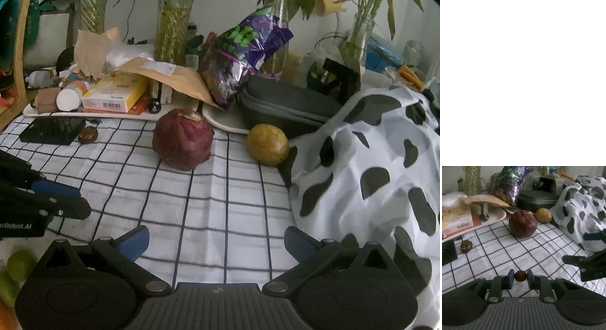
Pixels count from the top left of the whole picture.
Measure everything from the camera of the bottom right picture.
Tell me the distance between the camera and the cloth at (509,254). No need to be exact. Roughly 0.22 m from the viewpoint.
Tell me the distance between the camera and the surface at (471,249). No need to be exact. Roughly 0.21 m from the viewpoint.
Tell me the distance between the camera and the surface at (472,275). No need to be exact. Roughly 0.17 m from the viewpoint.
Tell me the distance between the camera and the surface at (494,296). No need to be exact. Roughly 0.06 m from the viewpoint.
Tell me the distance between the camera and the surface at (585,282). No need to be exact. Roughly 0.19 m from the viewpoint.
